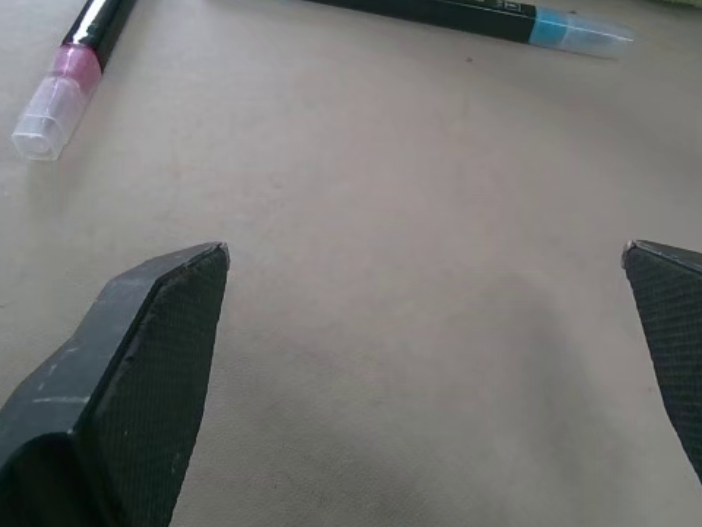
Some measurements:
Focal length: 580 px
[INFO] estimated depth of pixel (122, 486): 6.4 cm
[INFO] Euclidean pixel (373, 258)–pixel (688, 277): 6.3 cm
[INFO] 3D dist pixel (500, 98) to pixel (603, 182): 3.7 cm
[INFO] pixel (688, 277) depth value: 7.9 cm
